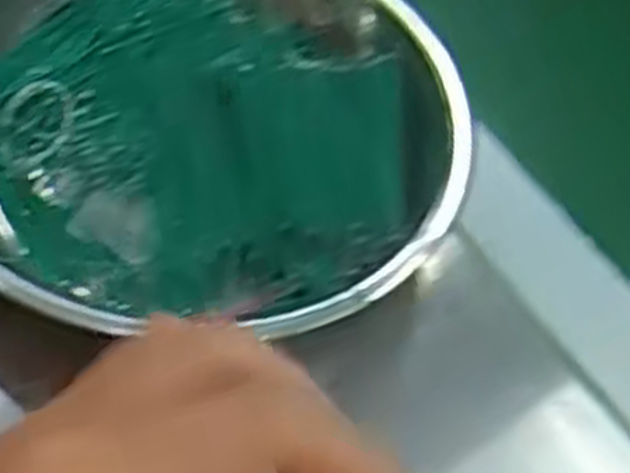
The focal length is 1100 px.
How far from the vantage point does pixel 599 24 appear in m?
0.609

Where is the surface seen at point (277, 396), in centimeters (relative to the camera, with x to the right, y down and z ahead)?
(-0.8, 3.2, 22.7)

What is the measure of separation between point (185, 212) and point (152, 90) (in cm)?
5.1

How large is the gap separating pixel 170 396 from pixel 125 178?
0.155 metres

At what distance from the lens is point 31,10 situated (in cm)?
40.0

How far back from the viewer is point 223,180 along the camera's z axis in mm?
366

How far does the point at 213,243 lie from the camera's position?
0.355 meters

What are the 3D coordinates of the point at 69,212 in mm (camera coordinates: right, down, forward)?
(-83, -8, 365)

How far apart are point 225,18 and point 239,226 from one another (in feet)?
0.324

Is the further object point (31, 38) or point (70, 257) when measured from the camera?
point (31, 38)

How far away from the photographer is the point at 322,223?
35.9 centimetres

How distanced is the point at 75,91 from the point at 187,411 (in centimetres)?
18.7

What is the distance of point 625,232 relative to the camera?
2.066 ft

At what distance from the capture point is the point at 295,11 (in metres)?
0.425

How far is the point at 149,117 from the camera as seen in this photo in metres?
0.379

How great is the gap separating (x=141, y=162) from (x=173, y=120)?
0.020 metres

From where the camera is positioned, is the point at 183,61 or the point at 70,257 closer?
the point at 70,257

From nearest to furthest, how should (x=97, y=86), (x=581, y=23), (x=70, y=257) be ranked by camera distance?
(x=70, y=257), (x=97, y=86), (x=581, y=23)

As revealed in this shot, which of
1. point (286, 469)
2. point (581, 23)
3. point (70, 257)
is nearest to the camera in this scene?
point (286, 469)

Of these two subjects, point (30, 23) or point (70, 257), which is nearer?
point (70, 257)

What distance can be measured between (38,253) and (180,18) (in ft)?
0.379

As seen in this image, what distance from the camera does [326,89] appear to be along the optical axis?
40.2cm

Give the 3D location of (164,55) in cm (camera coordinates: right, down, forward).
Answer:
(-5.5, -6.6, 39.5)
